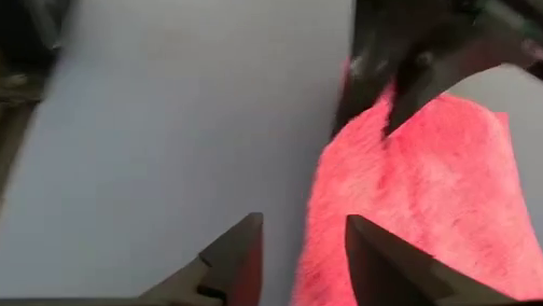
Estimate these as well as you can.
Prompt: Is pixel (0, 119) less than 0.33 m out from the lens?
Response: Yes.

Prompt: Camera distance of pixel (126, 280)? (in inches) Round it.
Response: About 5 in from the camera.

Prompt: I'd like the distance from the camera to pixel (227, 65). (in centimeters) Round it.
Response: About 21 cm.

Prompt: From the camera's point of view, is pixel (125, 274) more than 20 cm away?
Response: No.

